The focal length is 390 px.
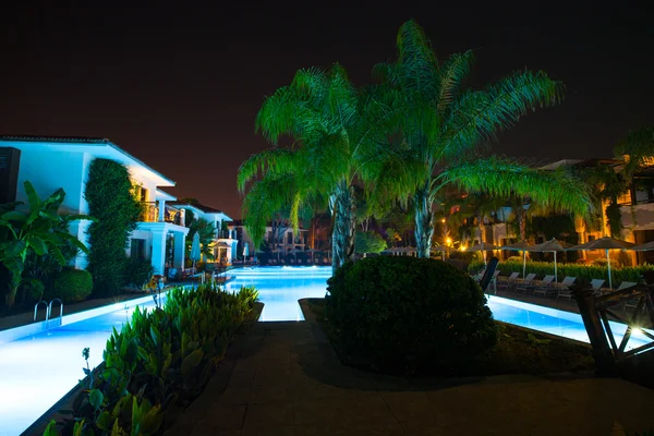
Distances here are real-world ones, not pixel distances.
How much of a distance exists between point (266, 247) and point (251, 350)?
175ft

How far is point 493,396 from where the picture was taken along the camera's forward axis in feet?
15.1

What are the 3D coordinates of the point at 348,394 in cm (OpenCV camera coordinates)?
(26, 214, 473)

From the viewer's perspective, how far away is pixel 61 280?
45.6 ft

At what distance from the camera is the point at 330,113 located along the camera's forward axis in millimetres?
9742

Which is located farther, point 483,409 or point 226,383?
point 226,383

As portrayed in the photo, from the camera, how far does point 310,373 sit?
219 inches

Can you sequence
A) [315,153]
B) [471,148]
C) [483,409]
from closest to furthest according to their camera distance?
[483,409] → [315,153] → [471,148]

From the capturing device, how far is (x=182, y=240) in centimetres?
2847

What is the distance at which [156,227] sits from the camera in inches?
846

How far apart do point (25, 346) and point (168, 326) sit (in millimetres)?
5373

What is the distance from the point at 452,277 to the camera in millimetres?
5637

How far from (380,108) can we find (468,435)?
7103mm

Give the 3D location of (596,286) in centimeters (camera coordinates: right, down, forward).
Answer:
(1020, 258, 1473)

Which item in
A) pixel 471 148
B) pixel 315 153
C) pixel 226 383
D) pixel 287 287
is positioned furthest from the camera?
pixel 287 287

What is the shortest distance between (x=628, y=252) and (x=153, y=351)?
3065 centimetres

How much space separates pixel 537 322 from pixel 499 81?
748 centimetres

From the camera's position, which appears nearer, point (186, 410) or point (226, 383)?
point (186, 410)

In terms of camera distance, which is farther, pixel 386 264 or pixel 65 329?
pixel 65 329

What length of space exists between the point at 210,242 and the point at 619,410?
33124 mm

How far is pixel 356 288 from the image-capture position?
5.87m

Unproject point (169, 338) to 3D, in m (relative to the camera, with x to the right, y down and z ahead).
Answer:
(-2.04, 1.56, 5.04)

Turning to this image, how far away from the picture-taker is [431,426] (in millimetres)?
3812
